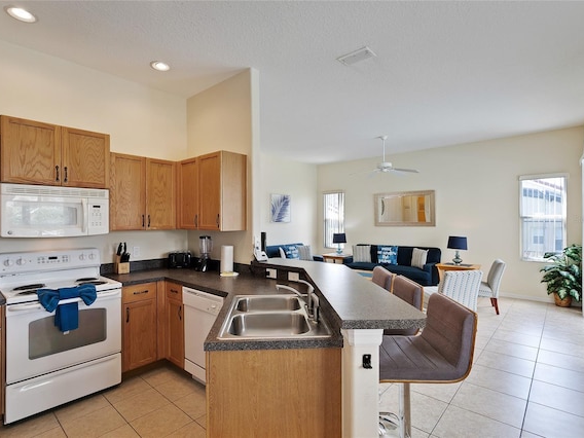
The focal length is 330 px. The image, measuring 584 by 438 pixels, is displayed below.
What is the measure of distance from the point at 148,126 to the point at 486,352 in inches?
173

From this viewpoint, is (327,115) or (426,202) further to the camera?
(426,202)

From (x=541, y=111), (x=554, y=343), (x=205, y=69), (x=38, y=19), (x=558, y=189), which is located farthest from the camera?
(x=558, y=189)

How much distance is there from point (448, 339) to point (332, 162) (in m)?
7.08

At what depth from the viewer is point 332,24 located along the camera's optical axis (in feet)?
8.03

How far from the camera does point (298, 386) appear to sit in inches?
61.3

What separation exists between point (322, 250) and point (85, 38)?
703 centimetres

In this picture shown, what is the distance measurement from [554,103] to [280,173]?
506 cm

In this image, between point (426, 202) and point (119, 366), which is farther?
point (426, 202)

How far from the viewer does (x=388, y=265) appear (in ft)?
22.1

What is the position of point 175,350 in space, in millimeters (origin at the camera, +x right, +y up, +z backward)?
(-1079, -1210, -3012)

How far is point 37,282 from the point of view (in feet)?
8.79

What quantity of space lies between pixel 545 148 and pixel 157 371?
261 inches

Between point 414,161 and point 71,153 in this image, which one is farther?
point 414,161

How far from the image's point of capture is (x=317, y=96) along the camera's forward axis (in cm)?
393

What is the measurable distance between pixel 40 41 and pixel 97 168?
3.58 feet

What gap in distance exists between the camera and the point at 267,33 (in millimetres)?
2550

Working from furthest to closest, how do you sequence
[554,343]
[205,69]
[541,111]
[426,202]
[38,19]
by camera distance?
[426,202] > [541,111] > [554,343] > [205,69] > [38,19]

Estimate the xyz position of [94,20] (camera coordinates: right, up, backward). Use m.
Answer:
(-1.45, 1.45, -2.36)

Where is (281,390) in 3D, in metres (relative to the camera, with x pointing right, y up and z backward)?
(-0.05, -0.81, -1.55)

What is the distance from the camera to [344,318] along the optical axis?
4.73 feet

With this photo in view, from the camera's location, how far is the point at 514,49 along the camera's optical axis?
2.91 metres

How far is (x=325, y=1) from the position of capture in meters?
2.20
